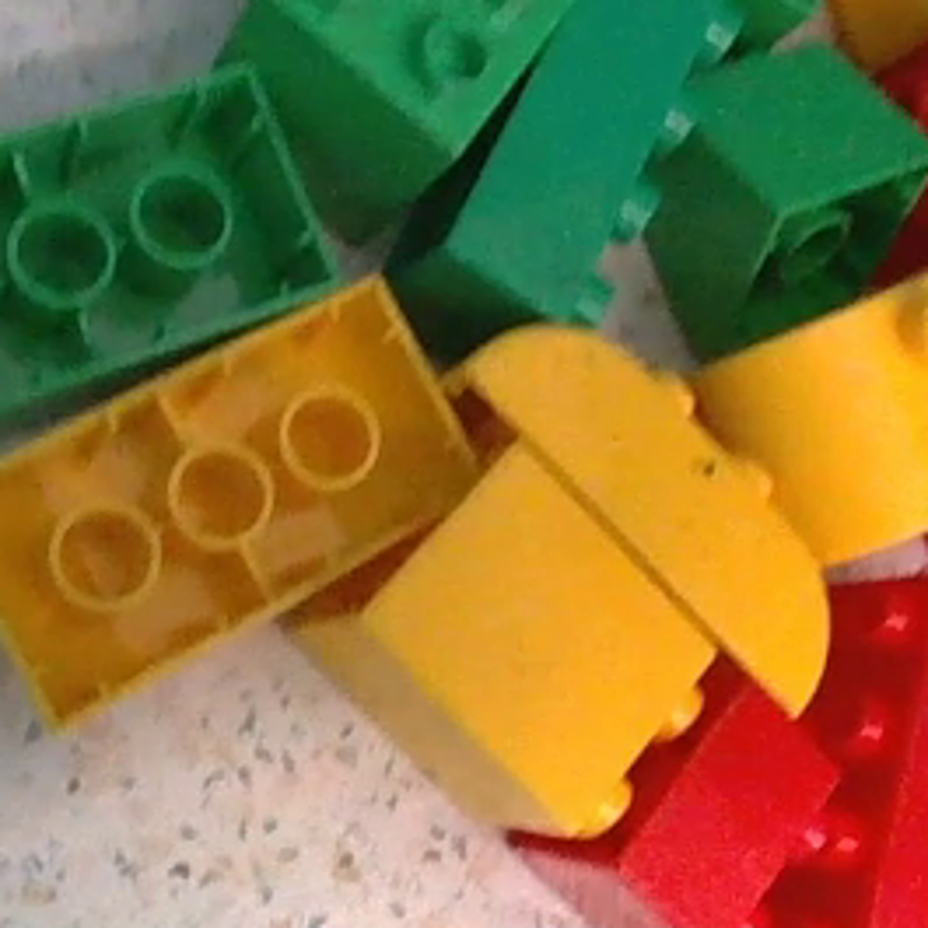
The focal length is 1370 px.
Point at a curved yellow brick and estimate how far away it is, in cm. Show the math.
Position in the image: (691, 509)
Opposite edges: (513, 335), (826, 635)
Apparent span = √((826 − 513)² + (635 − 335)²) = 434 px
Real span ≈ 5.8 cm
Distance from the camera = focal length × real span / apparent span = 1370 × 5.8 / 434 = 18.3 cm
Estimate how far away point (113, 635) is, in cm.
16.1
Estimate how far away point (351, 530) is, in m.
0.173
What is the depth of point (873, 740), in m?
0.184
